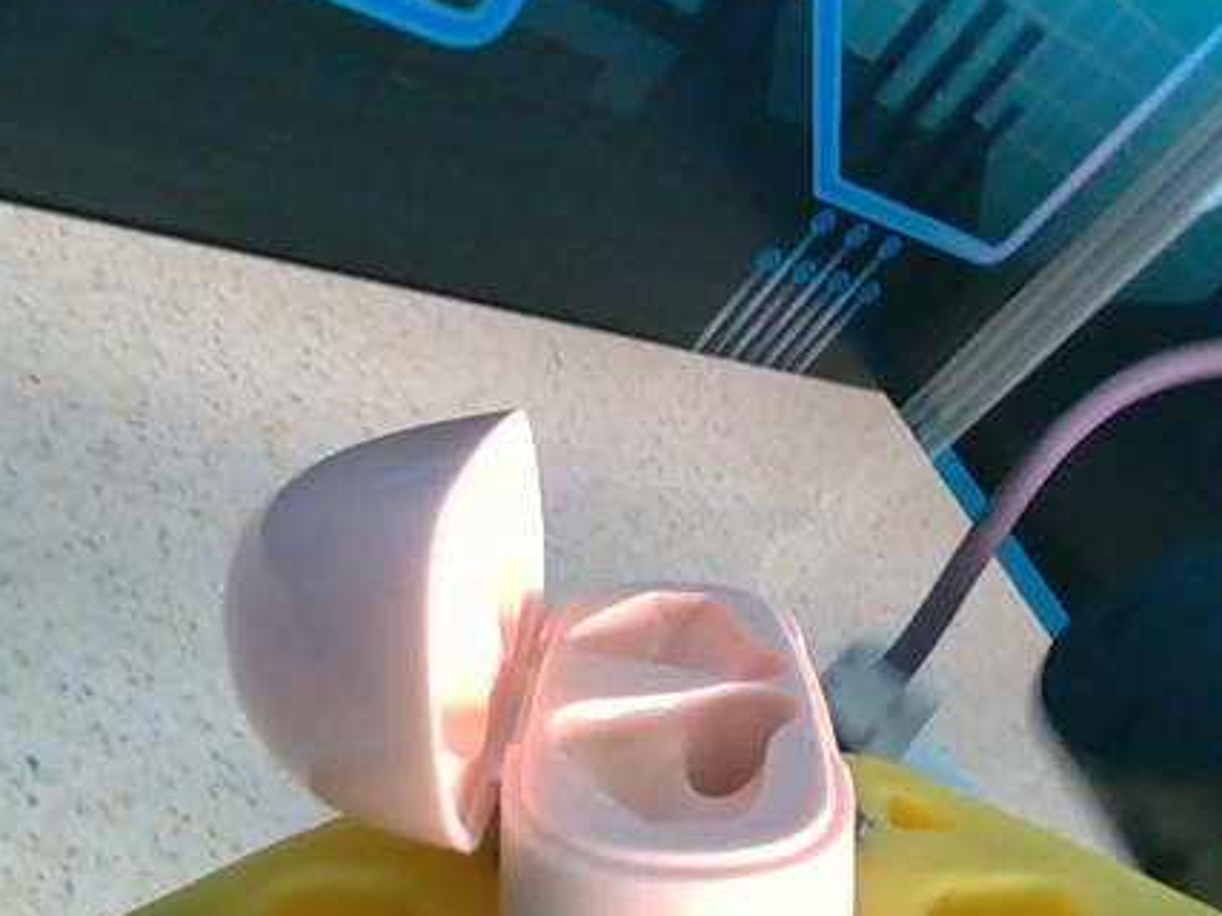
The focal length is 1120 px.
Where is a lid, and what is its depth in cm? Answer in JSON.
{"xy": [387, 576], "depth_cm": 7.0}
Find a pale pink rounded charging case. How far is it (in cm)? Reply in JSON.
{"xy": [648, 737], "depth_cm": 7.8}
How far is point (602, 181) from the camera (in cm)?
62.7
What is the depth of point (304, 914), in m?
0.070
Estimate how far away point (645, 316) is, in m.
0.729
